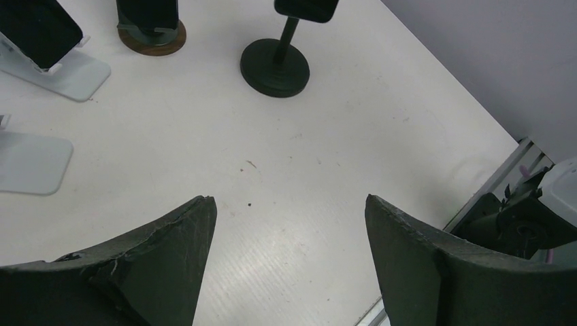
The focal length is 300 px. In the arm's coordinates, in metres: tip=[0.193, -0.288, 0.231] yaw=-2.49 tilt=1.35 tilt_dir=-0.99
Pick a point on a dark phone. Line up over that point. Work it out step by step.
Dark phone: at (39, 27)
Going straight down, the gripper lands at: (233, 261)
Gap right in the image ≈ -0.232 m
Gap up in the image ≈ 0.213 m
Image right, in the arm's axes = (cos(yaw), sin(yaw)) = (cos(-2.49), sin(-2.49)) = (-0.795, -0.606)
Image up, in the arm's axes = (-sin(yaw), cos(yaw)) = (0.606, -0.795)
Move = gap right × image right + gap up × image up = -0.232 × (-0.795, -0.606) + 0.213 × (0.606, -0.795) = (0.314, -0.029) m
Goal = tip + move = (0.193, -0.288) + (0.314, -0.029) = (0.507, -0.317) m
Length of the move = √(0.314² + (-0.029)²) = 0.315 m
Lined up before the move (within 0.02 m)? 0.315 ≥ 0.02, so no
